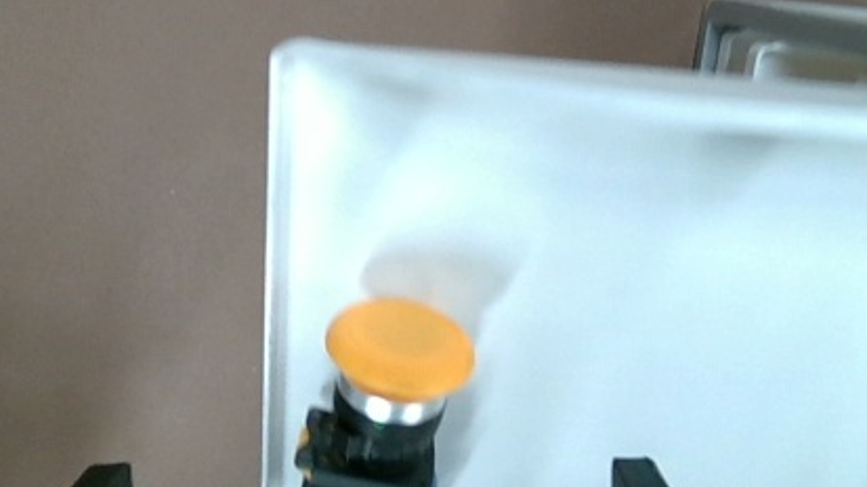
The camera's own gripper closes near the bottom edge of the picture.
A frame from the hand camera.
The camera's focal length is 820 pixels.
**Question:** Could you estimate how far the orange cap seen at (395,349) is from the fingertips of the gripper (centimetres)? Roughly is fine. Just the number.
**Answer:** 5

